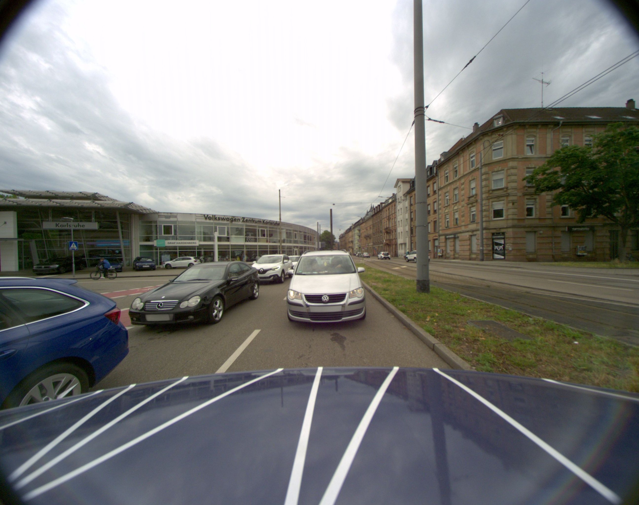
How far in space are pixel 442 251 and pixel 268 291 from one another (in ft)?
112

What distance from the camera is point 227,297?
5821 mm

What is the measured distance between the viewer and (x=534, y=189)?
2511 centimetres

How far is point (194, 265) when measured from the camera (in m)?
27.4

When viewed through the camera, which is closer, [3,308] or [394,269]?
[3,308]

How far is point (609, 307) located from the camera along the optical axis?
6.19 metres

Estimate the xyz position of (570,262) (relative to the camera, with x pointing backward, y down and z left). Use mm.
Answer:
(-20898, 690, -23218)

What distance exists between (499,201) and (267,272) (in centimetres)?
2856

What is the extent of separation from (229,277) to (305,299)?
3.42m

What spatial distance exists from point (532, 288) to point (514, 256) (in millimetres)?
20059

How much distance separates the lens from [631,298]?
7.30m

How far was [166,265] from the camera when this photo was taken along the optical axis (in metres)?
26.9

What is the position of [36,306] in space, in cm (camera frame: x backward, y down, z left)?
(-209, 48, 265)

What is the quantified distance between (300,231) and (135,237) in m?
27.1

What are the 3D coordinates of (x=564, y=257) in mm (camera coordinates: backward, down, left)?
(-25518, 248, -27720)

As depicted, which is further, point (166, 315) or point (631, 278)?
point (631, 278)

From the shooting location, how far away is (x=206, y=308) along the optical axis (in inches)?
186

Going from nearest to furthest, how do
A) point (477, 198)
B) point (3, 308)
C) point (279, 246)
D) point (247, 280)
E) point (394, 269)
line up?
point (3, 308) → point (247, 280) → point (394, 269) → point (477, 198) → point (279, 246)

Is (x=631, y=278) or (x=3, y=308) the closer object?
(x=3, y=308)

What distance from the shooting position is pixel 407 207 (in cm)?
5128

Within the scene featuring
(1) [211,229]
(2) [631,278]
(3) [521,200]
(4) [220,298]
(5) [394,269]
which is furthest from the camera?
(1) [211,229]

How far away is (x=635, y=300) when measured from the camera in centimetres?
711

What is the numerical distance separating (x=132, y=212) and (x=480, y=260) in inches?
1693
